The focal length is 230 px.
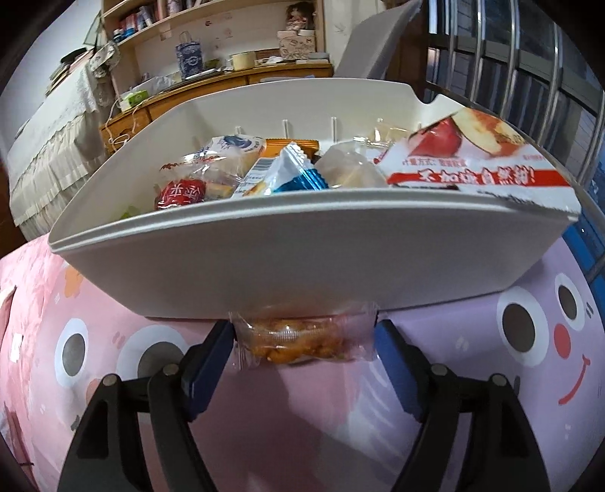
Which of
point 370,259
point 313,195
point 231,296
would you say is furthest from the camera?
point 231,296

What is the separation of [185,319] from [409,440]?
0.149m

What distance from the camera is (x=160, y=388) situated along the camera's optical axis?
0.194 ft

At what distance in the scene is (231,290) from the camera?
9.7cm

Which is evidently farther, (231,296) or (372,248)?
(231,296)

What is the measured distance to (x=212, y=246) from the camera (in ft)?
0.233

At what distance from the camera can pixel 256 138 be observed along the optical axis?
0.212m

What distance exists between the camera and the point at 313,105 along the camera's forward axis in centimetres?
23.0

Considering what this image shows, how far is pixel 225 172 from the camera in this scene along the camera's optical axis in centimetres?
17.7

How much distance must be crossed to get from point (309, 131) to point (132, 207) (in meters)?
0.217

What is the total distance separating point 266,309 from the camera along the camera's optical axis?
11.2 centimetres

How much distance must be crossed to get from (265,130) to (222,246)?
240 mm

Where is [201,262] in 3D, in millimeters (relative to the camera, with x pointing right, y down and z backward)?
(-37, 1, -79)

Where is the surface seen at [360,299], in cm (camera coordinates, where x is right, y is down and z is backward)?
(2.8, 1.9, -11.0)

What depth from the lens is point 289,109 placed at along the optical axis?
0.767 ft

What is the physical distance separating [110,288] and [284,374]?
110 mm

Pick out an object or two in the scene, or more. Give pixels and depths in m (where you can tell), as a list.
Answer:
- big apple-print bag (476, 158): 0.064 m
- white bin (302, 265): 0.083 m
- shelf (181, 19)

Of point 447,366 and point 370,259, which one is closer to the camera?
point 370,259
